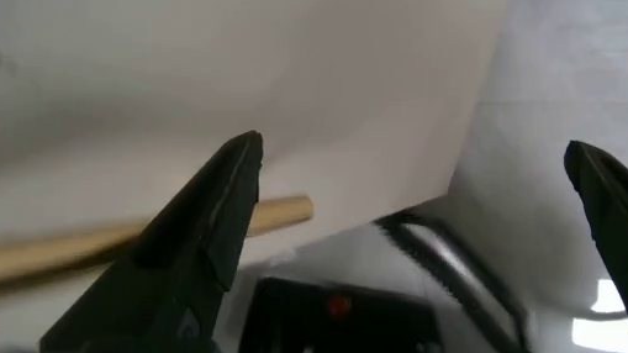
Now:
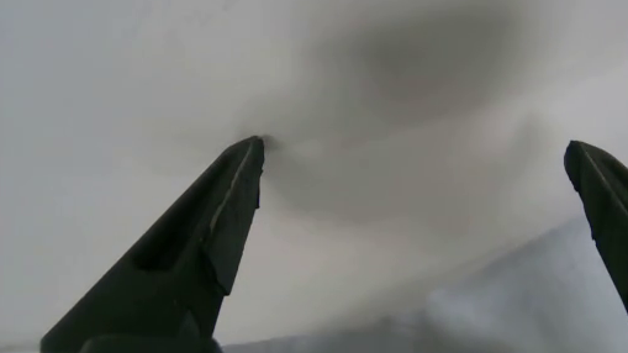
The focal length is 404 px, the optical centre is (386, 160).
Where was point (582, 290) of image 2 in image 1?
[500, 44]
